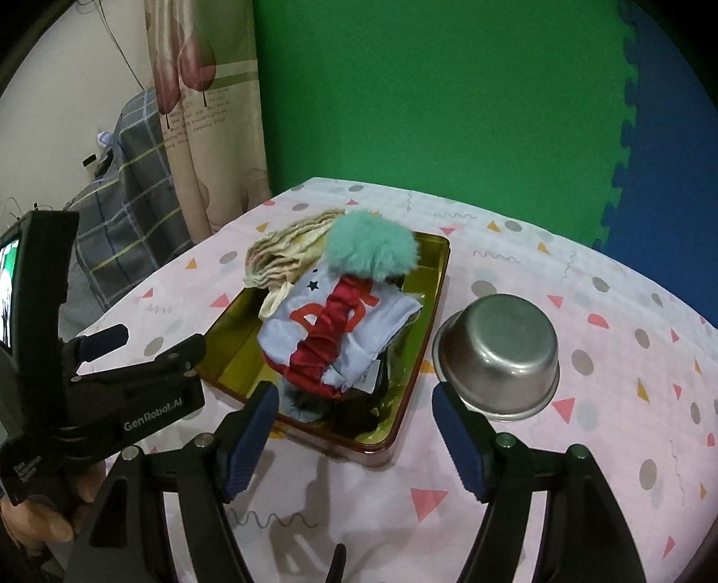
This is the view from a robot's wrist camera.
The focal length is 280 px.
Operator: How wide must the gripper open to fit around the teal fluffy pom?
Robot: 6.6 centimetres.
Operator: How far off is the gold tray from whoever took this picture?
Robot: 24.6 centimetres.
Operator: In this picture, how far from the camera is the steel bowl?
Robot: 18.7 centimetres.
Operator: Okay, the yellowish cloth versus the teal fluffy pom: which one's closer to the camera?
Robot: The teal fluffy pom.
